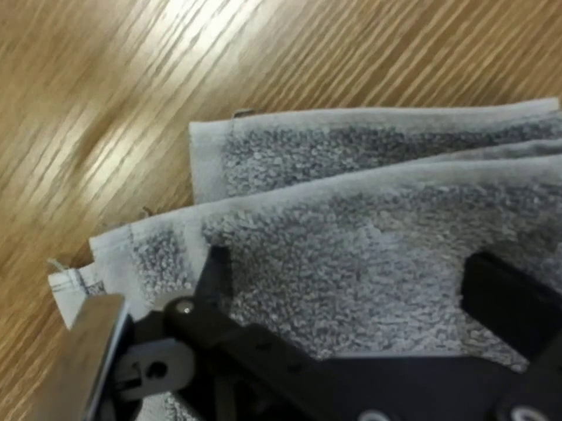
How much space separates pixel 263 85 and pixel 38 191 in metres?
0.097

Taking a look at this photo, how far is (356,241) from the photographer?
0.508 feet

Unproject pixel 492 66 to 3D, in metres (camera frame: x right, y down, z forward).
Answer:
(0.073, -0.050, 0.148)

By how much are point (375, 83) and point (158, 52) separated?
78 mm

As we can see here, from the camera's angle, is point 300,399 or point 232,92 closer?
point 300,399

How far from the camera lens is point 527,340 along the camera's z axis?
91mm

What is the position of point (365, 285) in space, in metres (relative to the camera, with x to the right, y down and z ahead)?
(0.031, 0.028, 0.158)

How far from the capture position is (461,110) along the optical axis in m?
0.146

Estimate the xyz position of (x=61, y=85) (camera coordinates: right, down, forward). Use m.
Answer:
(-0.081, -0.046, 0.158)

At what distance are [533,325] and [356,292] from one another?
0.070 m

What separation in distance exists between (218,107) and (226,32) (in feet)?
0.085

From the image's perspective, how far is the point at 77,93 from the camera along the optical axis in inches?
6.25

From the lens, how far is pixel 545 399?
0.072 meters

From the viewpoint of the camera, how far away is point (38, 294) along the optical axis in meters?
0.177

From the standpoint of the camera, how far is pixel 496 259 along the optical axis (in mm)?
145

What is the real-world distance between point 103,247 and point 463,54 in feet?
0.489

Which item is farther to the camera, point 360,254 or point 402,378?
point 360,254

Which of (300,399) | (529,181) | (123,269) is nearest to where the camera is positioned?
(300,399)

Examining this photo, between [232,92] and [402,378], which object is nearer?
[402,378]

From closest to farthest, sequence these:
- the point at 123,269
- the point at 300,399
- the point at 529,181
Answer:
the point at 300,399, the point at 529,181, the point at 123,269

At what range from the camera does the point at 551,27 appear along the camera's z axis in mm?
145

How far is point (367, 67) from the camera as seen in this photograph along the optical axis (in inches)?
5.94

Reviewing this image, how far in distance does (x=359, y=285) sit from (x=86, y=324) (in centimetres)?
9.4
